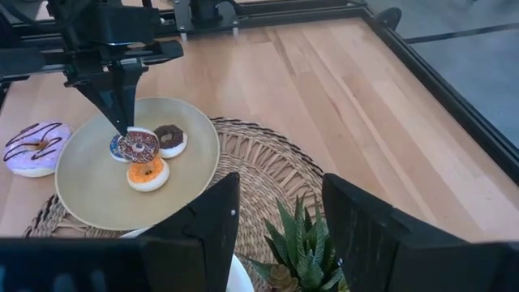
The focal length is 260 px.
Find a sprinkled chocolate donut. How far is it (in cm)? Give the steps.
Position in the image: (139, 146)
Edges: (117, 144), (159, 144)
Size in the image = 159 - 117 = 42 px
Actual size ≈ 5.1 cm
Depth = focal length × actual size / size in the image = 260 × 5.1 / 42 = 31.6 cm
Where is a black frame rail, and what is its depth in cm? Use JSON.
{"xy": [263, 13], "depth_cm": 59.1}
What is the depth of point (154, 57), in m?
0.316
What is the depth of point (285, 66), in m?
0.509
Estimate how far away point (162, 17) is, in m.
0.564
